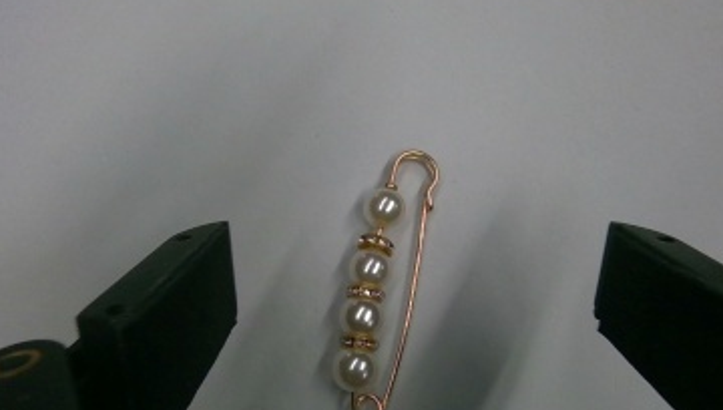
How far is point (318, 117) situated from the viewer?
0.136 metres

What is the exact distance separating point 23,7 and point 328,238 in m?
0.119

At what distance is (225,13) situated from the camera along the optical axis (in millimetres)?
143

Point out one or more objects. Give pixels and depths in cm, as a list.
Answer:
- pin (384,294): 11.7 cm

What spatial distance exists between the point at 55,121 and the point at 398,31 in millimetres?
109

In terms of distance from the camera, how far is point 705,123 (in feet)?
0.479

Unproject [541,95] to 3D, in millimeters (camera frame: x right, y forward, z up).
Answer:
(60, 144, 37)

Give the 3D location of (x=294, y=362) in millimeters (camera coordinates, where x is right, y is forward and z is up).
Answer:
(-18, 116, -42)

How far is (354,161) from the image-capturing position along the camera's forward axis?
13.3cm

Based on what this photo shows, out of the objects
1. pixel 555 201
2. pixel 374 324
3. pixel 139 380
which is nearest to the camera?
pixel 139 380

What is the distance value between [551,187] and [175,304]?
11.3 centimetres

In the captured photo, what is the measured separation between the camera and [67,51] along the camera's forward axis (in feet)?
0.445

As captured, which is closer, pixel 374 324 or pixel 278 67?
pixel 374 324

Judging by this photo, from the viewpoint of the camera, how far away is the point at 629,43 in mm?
153

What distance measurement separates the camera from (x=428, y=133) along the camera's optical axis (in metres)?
0.137

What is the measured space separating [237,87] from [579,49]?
117mm

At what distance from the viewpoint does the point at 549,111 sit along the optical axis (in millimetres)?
143

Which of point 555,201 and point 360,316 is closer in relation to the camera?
point 360,316
